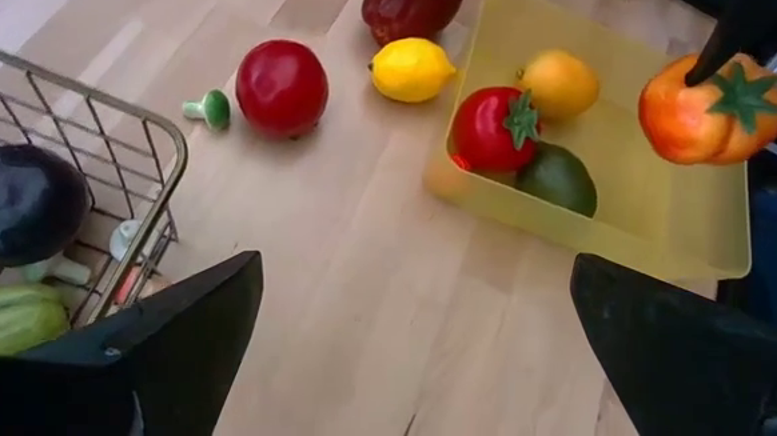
Is the pointing axis of your fingers within 3.3 centimeters of the red apple?
A) Yes B) No
B
Is the pointing axis of your fingers within 3 centimeters of the lemon?
A) No B) Yes
A
What's the approach-axis offset to the red apple from the fingertips?
A) 21.5 centimeters B) 10.6 centimeters
A
Relative to my fingertips, how far to the side is the orange-yellow fruit?
A) left: 15.1 centimeters B) right: 15.1 centimeters
B
Test item: indicate whether the dark purple eggplant is located left or right of the gripper.
A) right B) left
B
What's the z-distance of the lemon from the camera?
A) 34.5 centimeters B) 23.1 centimeters
A
Quick sanity check: is the yellow tray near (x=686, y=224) closer than 79 centimeters to the end effector tips?
A) No B) Yes
B
Given the wrist camera frame, should the end effector be moved up or down to point directly at the orange-yellow fruit?
A) down B) up
B
